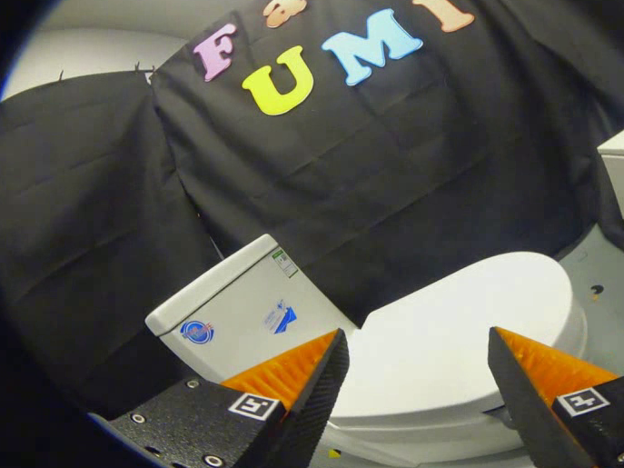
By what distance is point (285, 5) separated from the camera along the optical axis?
1.062 meters

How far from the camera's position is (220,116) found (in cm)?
120.4

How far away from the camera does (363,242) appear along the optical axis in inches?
44.41

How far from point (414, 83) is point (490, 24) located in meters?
0.481

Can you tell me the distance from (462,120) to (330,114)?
0.513 metres

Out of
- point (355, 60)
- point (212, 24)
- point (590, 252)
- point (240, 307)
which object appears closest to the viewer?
point (240, 307)

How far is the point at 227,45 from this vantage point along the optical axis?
1185 mm

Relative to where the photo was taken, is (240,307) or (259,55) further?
(259,55)

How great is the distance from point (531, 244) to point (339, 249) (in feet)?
2.559

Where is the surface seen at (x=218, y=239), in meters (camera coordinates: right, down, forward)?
(-0.428, 0.034, 1.300)

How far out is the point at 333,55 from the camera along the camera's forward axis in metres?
1.026

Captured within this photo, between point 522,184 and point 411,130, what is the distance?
497 millimetres

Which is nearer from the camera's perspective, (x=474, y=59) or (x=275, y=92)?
(x=474, y=59)

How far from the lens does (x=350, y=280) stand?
1179 millimetres

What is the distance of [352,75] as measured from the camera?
3.336 ft

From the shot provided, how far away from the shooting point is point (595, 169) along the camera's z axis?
0.737 m

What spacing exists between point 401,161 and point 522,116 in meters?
0.535

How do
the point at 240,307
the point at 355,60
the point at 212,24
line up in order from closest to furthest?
the point at 240,307 → the point at 355,60 → the point at 212,24

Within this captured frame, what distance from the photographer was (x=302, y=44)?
3.453 ft

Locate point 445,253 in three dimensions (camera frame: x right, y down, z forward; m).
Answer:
(0.500, 0.090, 1.048)

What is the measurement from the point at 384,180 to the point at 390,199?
0.084 metres

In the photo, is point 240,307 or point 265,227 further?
point 265,227

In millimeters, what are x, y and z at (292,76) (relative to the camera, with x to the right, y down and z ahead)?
(-137, -729, 1095)
